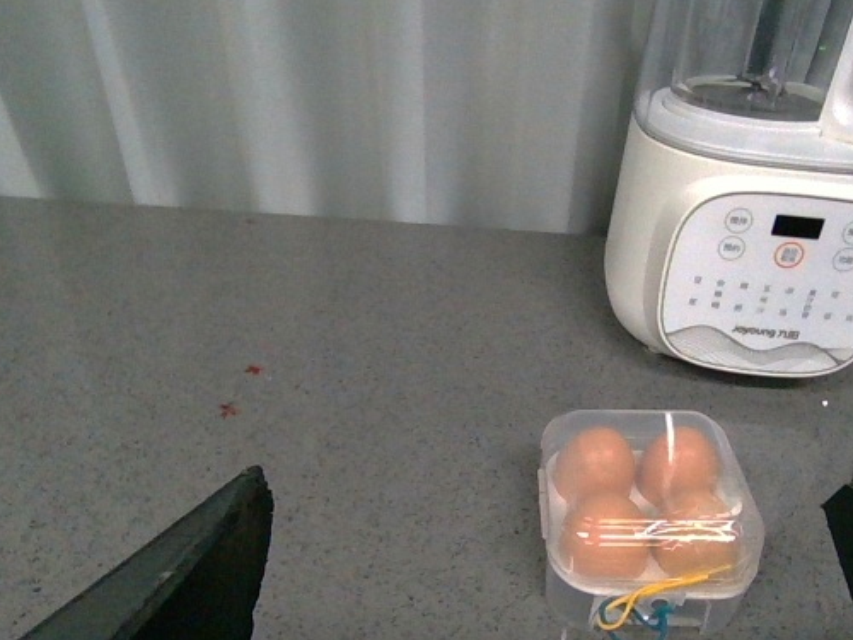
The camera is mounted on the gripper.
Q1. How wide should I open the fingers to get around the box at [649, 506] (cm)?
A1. Approximately 10.4cm.

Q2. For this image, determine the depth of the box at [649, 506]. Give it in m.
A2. Roughly 0.342m from the viewpoint.

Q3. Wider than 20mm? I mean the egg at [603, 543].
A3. yes

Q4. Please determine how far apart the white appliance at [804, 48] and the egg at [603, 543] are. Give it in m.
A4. Close to 0.403m.

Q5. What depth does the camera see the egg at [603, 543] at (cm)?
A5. 30.6cm.

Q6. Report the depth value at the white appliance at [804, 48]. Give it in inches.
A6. Looks like 19.5in.

